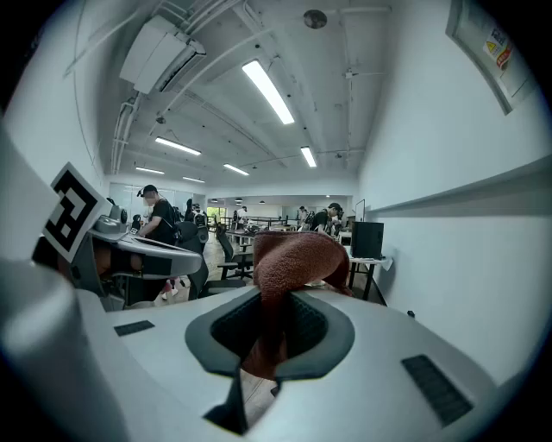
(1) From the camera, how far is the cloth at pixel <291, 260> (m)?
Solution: Approximately 0.098 meters.
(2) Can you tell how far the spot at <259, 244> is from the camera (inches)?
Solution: I'd estimate 4.7 inches.
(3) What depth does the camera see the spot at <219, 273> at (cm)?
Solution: 253.7 centimeters or so.
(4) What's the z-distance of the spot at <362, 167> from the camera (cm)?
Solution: Roughly 338.4 centimeters from the viewpoint.
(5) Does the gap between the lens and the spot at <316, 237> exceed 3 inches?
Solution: yes
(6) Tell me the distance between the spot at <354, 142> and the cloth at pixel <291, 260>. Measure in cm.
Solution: The distance is about 385.9 centimeters.
